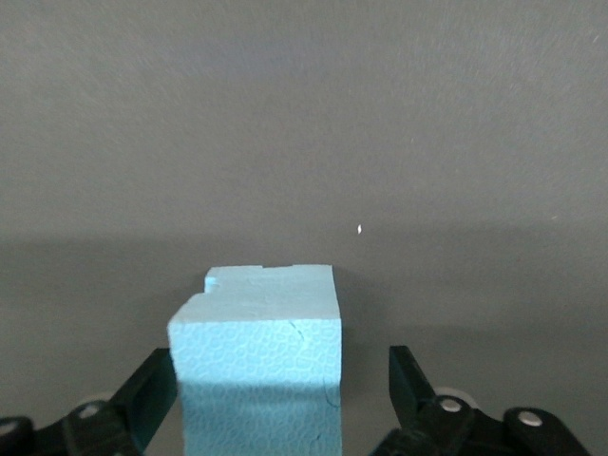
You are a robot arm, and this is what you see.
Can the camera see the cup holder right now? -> nope
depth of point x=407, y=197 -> 176 millimeters
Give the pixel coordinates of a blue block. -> x=257, y=365
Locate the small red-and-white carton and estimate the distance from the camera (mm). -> I'd need a view that shows the small red-and-white carton, and this one doesn't.
